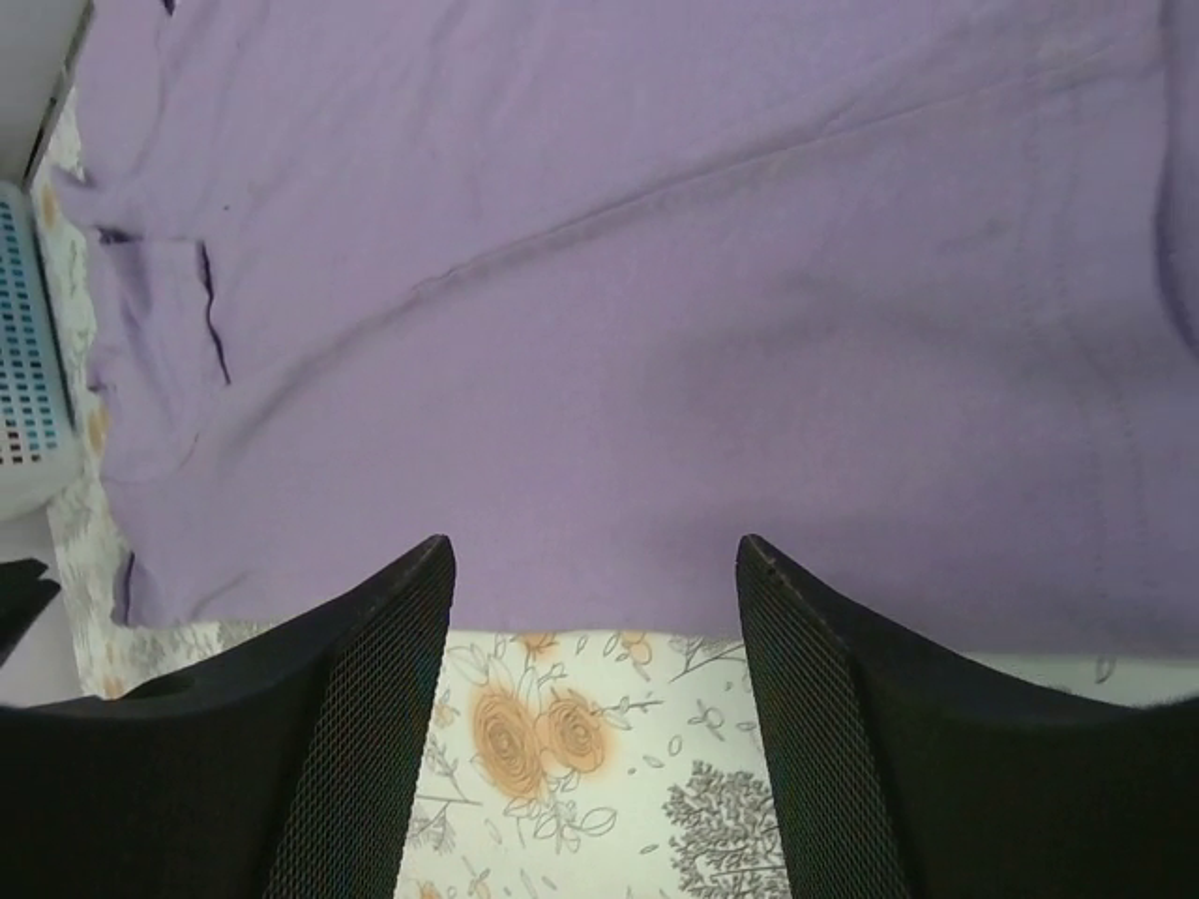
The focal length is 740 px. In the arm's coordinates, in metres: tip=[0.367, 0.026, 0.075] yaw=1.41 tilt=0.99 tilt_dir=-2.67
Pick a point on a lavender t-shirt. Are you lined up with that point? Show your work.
Lavender t-shirt: pixel (592, 291)
Where the gripper would land if lowered straight down: (755, 506)
Gap right in the image ≈ -0.057 m
Gap up in the image ≈ 0.060 m
Image right, in the arm's axes = (cos(yaw), sin(yaw)) = (cos(1.41), sin(1.41)) = (0.160, 0.987)
Image up, in the arm's axes = (-sin(yaw), cos(yaw)) = (-0.987, 0.160)
Move = gap right × image right + gap up × image up = -0.057 × (0.160, 0.987) + 0.060 × (-0.987, 0.160) = (-0.068, -0.047) m
New position = tip + move = (0.367, 0.026) + (-0.068, -0.047) = (0.299, -0.021) m
Length of the move = √((-0.068)² + (-0.047)²) = 0.083 m
Lined up (within 0.02 m)? 0.083 ≥ 0.02, so no
